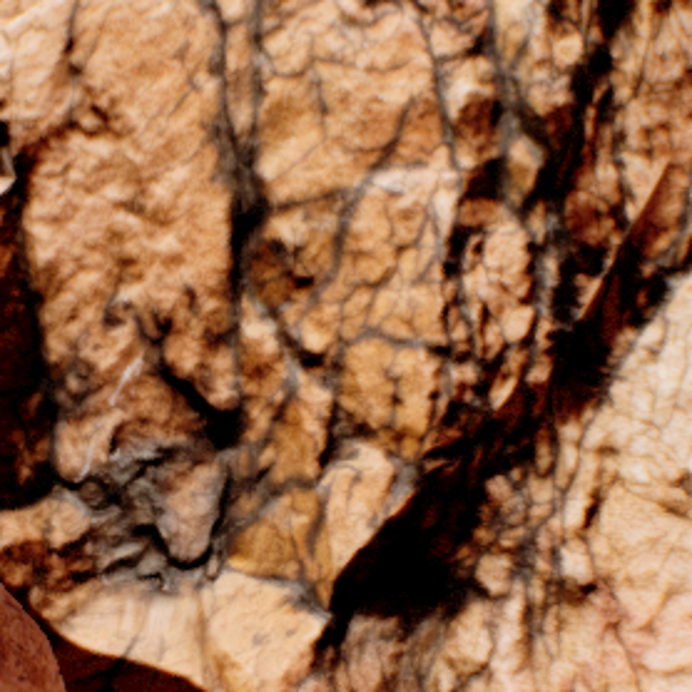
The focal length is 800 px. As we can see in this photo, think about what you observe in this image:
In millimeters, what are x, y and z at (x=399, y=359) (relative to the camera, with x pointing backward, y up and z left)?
(-16472, -403, -926)

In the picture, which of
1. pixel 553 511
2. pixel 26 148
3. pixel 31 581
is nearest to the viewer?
pixel 31 581

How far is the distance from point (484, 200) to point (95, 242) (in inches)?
327

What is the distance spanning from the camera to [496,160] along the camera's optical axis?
17.7 m

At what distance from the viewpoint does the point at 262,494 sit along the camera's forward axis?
1705 cm

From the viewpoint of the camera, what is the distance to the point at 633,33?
19.3 metres

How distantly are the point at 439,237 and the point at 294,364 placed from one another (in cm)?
366

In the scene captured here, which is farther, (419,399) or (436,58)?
(436,58)

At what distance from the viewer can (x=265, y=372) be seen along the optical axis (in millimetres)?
17119

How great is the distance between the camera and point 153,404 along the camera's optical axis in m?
17.9

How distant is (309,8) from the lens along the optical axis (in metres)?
17.6

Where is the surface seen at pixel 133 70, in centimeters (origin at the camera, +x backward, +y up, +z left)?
(-1836, 582, 480)

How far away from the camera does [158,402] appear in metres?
17.9

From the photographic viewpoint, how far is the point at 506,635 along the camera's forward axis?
16724 millimetres

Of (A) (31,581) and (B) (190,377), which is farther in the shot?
(B) (190,377)

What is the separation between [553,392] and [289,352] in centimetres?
565

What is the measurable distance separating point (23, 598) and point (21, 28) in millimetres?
13108

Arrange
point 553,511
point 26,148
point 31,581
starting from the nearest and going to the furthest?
1. point 31,581
2. point 553,511
3. point 26,148

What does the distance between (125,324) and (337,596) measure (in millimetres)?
7711

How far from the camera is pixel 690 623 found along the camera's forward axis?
16.9 metres

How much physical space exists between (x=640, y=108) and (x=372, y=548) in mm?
10776

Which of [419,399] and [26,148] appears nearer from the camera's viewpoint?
[419,399]

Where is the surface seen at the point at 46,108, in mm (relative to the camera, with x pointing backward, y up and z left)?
(-18557, 5270, 6910)
